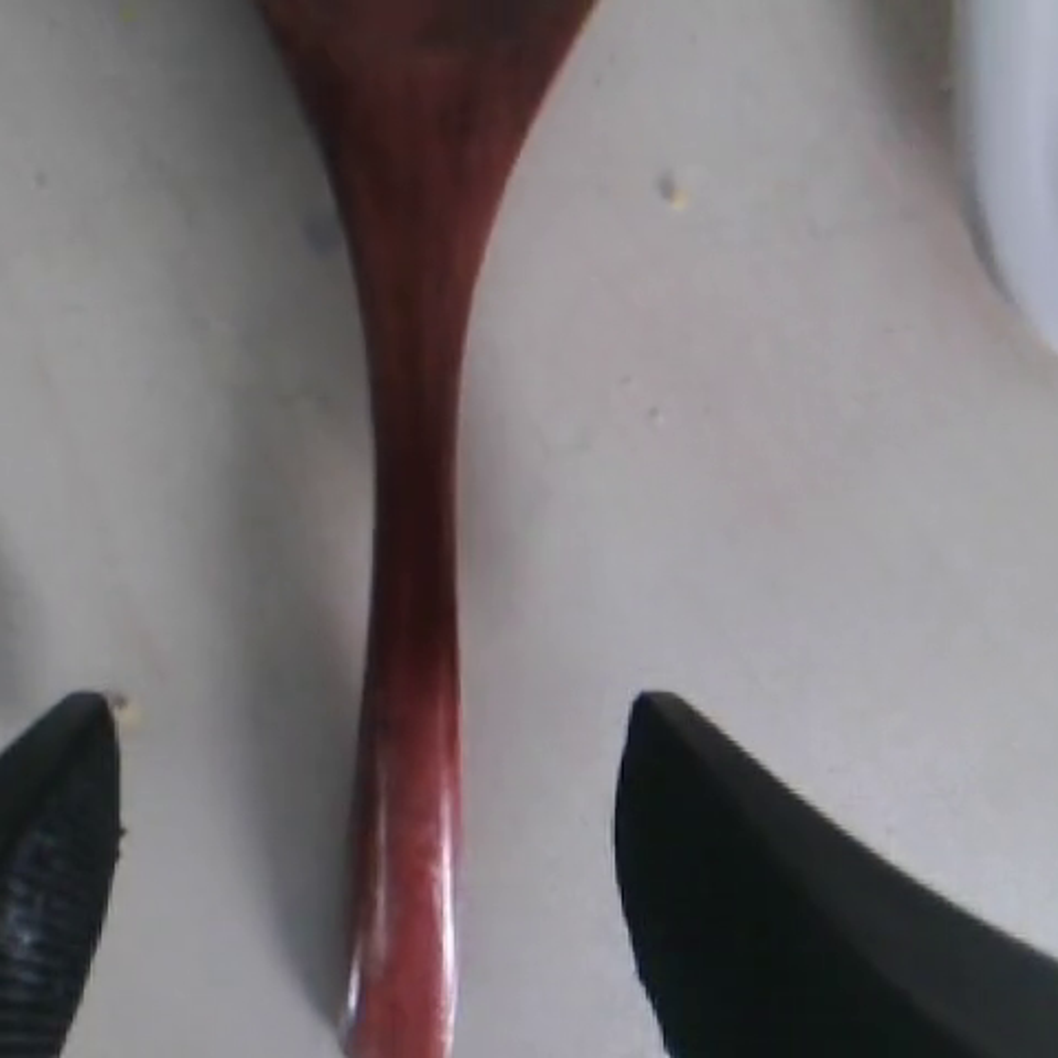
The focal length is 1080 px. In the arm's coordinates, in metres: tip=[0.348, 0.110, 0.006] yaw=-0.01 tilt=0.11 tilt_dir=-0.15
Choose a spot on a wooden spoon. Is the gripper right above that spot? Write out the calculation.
Wooden spoon: at (419, 89)
Spot straight below the gripper: (363, 718)
Offset right in the picture ~ 0.004 m
Offset up in the picture ~ 0.070 m
Picture right, in the arm's axes = (cos(yaw), sin(yaw)) = (cos(-0.01), sin(-0.01)) = (1.000, -0.010)
Picture up, in the arm's axes = (-sin(yaw), cos(yaw)) = (0.010, 1.000)
Move = offset right * picture right + offset up * picture up = 0.004 * (1.000, -0.010) + 0.070 * (0.010, 1.000) = (0.005, 0.070) m
Goal = tip + move = (0.348, 0.110) + (0.005, 0.070) = (0.353, 0.180) m
Length of the move = sqrt(0.005**2 + 0.070**2) = 0.070 m
Lined up (within 0.02 m)? 0.070 >= 0.02, so no
